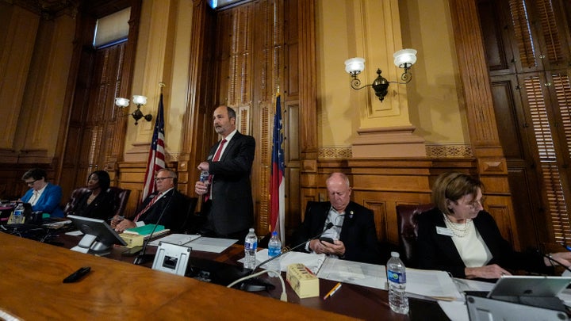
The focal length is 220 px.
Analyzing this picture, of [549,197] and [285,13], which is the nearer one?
[549,197]

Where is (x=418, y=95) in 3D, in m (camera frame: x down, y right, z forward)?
(-0.77, 1.56, 2.53)

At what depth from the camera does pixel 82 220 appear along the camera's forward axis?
1.23 meters

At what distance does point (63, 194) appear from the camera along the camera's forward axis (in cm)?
469

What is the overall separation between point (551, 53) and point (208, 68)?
15.0ft

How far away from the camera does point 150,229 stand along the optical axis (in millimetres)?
1684

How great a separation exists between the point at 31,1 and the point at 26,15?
359 millimetres

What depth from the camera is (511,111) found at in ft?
8.19

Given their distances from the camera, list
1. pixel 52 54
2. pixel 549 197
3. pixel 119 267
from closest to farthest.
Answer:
pixel 119 267, pixel 549 197, pixel 52 54

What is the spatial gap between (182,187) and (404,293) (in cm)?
328

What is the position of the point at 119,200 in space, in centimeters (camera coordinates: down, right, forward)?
(54, -224, 290)

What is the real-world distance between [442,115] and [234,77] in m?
3.08

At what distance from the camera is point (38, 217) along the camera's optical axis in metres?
2.02

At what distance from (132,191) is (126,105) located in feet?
5.29

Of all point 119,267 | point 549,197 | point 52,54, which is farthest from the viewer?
point 52,54

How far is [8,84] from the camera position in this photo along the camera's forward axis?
4.85 metres

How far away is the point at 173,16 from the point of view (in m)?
4.11

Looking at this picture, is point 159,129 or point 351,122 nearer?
point 351,122

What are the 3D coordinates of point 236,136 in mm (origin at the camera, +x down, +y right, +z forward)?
(-219, -448, 1977)

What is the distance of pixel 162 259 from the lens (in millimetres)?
958

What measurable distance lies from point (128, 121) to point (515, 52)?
598 centimetres

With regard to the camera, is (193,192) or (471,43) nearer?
(471,43)

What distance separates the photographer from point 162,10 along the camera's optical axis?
4.10 meters
